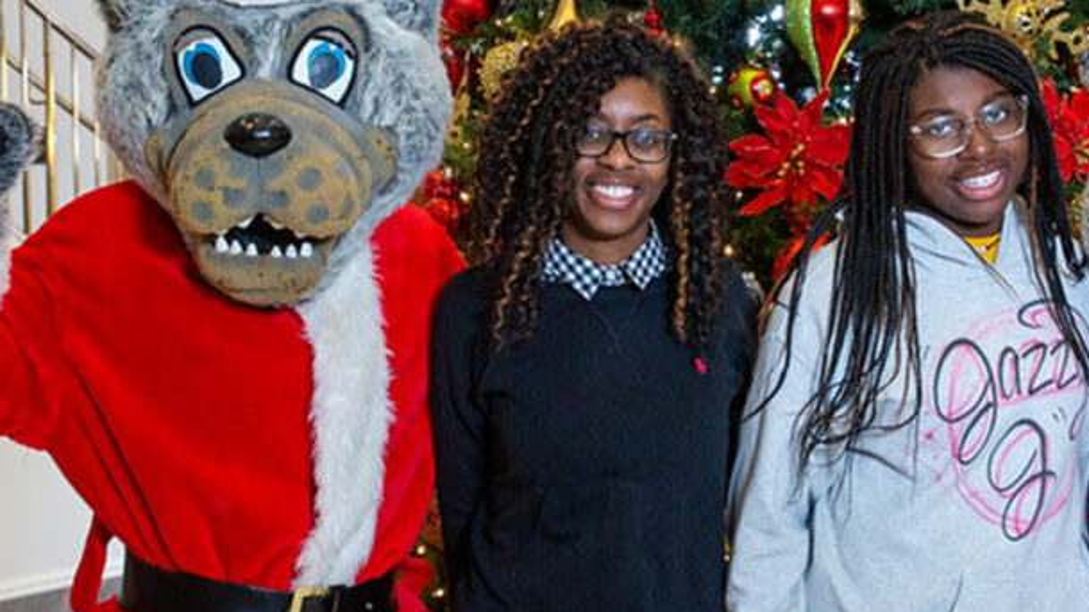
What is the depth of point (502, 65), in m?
2.451
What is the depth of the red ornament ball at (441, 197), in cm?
264.3
